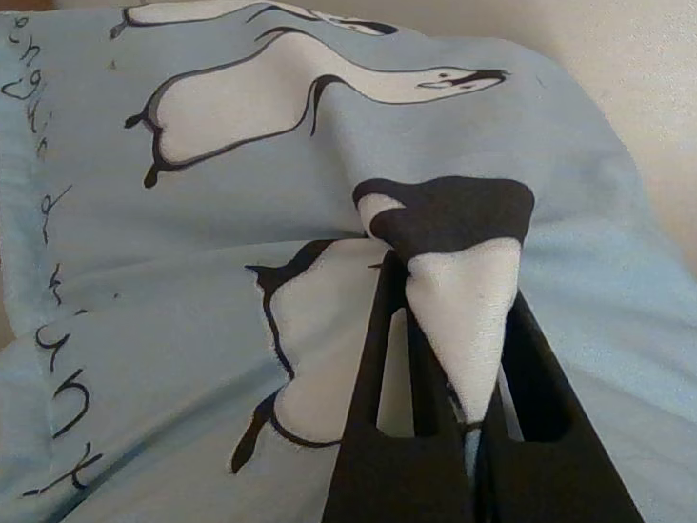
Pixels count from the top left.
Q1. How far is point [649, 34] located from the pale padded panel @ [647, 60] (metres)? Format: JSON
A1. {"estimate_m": 0.018}

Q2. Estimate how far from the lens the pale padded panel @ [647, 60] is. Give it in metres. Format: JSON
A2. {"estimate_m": 0.393}

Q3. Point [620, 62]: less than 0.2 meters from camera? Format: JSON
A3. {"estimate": false}

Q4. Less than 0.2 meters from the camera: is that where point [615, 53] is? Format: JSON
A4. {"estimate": false}

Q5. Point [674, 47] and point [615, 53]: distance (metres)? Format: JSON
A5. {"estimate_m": 0.038}

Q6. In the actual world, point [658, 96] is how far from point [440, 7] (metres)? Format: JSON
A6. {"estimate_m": 0.166}

